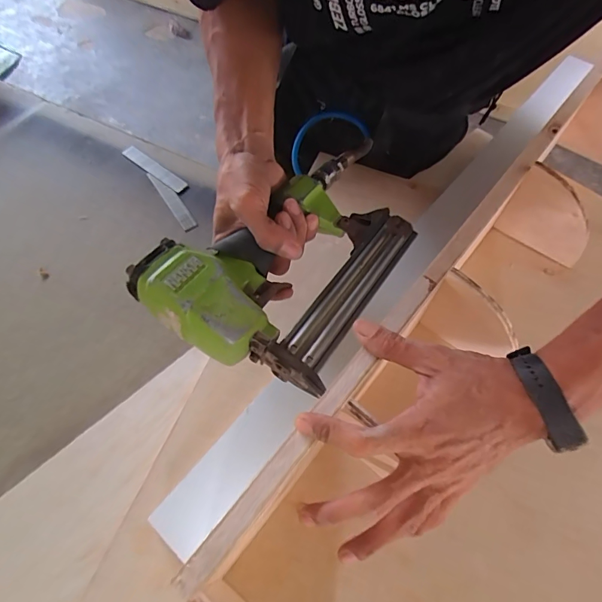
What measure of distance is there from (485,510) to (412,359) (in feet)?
0.528

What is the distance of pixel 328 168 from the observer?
42.9 cm

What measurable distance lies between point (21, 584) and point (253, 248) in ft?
1.048

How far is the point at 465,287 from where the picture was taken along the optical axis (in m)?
0.346

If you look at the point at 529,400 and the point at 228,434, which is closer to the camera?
the point at 529,400

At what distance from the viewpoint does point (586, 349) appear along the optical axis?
0.253 meters

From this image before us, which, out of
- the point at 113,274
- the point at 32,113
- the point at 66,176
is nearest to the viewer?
the point at 113,274

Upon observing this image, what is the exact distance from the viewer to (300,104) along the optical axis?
0.541 m

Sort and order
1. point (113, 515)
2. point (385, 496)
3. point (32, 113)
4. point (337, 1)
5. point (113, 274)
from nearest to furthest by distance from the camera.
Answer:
point (385, 496)
point (337, 1)
point (113, 515)
point (113, 274)
point (32, 113)

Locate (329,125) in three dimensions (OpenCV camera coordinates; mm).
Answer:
(38, -234, 538)

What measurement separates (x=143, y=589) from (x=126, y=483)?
8.1 cm

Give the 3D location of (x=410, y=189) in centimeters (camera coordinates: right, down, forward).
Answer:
(14.6, -14.9, 53.7)

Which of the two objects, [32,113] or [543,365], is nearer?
[543,365]

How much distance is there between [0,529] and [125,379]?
15.0cm

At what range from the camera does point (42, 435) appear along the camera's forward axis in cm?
38.0

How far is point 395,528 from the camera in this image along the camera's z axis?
0.900ft

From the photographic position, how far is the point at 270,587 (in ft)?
1.009

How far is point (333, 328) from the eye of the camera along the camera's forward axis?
0.332 metres

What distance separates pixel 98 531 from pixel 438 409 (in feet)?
0.943

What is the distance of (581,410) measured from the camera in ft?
0.851

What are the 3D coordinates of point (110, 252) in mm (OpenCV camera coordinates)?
(-234, -60, 494)

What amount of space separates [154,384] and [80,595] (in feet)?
0.555

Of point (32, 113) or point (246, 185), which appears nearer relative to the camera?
point (246, 185)
